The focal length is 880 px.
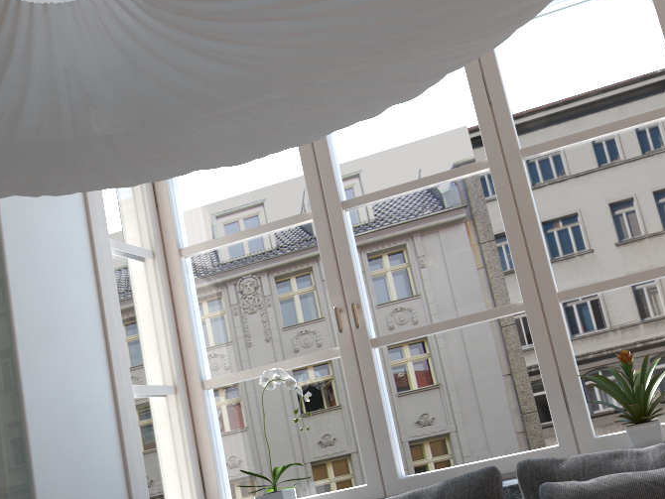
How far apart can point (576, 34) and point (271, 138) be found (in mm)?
27740

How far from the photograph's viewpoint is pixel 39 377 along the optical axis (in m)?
2.59

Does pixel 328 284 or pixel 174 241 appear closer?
pixel 328 284

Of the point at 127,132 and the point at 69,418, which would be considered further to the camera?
the point at 69,418

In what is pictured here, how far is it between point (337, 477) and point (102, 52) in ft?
204

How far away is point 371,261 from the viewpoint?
6240 cm

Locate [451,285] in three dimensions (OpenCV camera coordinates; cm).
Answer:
(817, 246, 6002)

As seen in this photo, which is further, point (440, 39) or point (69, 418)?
point (69, 418)

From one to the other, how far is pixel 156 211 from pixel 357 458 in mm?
59287

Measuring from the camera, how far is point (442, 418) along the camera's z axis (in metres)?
59.2

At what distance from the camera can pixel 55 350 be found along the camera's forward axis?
269 cm

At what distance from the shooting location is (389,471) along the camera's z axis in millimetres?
3073

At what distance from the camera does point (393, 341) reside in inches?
124

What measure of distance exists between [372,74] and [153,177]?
1.37 feet

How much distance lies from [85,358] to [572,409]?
1600 millimetres

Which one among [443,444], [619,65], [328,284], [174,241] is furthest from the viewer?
[443,444]

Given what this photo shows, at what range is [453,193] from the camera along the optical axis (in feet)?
198

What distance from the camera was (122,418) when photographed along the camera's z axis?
2.91 meters

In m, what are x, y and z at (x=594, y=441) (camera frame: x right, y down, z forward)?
(0.87, 0.64, 2.86)

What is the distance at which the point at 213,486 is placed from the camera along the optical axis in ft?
10.8

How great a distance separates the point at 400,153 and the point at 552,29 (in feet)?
113

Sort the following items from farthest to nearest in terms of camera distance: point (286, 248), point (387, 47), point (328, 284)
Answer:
1. point (286, 248)
2. point (328, 284)
3. point (387, 47)

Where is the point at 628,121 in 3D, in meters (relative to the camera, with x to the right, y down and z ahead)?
(1.02, -0.44, 3.00)
